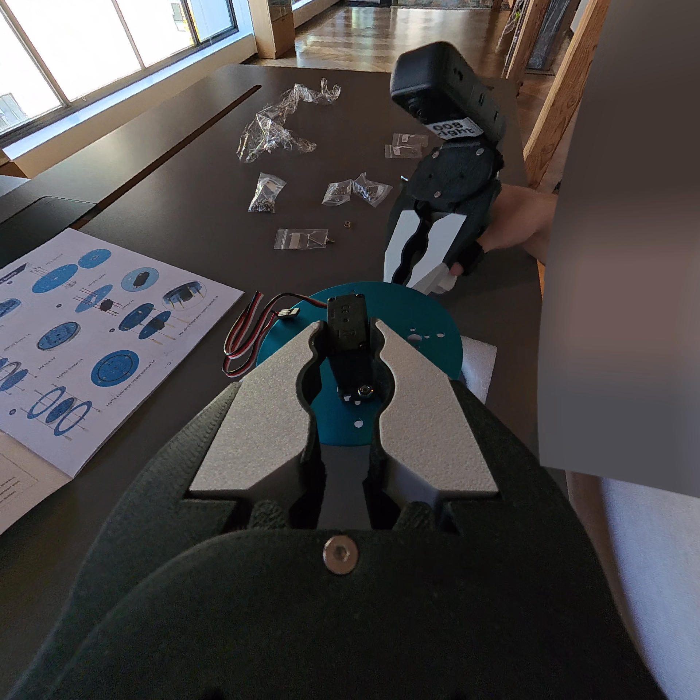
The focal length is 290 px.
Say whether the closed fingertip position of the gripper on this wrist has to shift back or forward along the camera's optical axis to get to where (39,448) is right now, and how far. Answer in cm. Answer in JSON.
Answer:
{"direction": "forward", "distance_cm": 7.5}

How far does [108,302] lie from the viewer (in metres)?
0.315

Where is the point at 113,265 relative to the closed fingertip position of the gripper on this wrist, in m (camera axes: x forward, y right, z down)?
(0.196, -0.281, -0.086)

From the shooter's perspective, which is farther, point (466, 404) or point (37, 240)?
point (37, 240)

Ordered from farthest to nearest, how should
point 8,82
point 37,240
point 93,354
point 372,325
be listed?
point 8,82 > point 37,240 > point 93,354 > point 372,325

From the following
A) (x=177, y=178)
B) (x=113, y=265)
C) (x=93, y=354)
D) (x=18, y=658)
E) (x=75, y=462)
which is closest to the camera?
(x=18, y=658)

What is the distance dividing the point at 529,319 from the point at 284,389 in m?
0.290

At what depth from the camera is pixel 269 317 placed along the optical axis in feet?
0.972

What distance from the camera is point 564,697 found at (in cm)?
3.7

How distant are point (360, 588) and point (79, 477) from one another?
27.0 centimetres

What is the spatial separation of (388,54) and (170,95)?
3278 millimetres

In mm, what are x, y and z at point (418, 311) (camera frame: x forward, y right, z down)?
(184, 43, -24)

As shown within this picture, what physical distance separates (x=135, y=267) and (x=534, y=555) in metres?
0.433

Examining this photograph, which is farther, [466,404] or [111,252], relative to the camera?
[111,252]

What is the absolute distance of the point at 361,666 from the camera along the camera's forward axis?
0.128ft

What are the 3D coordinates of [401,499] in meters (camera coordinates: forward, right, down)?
(0.072, 0.013, 0.036)

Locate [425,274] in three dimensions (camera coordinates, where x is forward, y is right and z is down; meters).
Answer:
(0.244, 0.063, -0.063)

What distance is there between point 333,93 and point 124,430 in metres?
0.755

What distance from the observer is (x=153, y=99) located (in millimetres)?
3419

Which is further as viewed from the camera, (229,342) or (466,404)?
(229,342)

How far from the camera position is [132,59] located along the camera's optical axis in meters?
3.416

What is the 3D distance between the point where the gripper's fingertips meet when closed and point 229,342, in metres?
0.158

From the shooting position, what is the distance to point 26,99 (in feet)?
8.675

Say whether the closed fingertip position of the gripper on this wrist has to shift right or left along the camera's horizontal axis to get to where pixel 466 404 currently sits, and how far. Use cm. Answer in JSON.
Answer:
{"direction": "right", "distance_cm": 3.4}

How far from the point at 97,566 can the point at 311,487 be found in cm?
16.8

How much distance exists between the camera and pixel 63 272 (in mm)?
342

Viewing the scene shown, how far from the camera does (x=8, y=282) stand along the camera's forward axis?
1.097 ft
